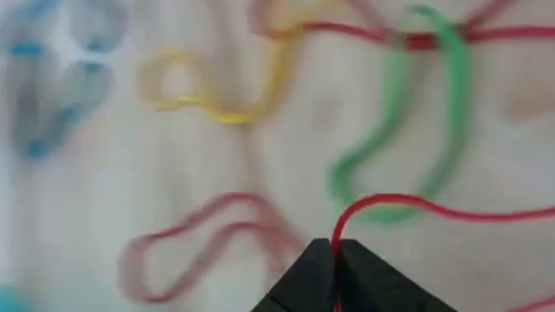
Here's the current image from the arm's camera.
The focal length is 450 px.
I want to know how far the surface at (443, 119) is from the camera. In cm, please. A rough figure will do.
That's 14 cm.
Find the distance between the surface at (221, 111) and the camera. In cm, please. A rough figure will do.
I'd estimate 20 cm.
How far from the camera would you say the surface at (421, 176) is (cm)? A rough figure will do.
I'd estimate 14 cm.
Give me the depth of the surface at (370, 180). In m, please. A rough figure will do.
0.15 m, roughly.
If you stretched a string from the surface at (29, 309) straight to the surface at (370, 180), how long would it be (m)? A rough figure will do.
Roughly 0.21 m in a straight line.
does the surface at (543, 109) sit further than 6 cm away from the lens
yep
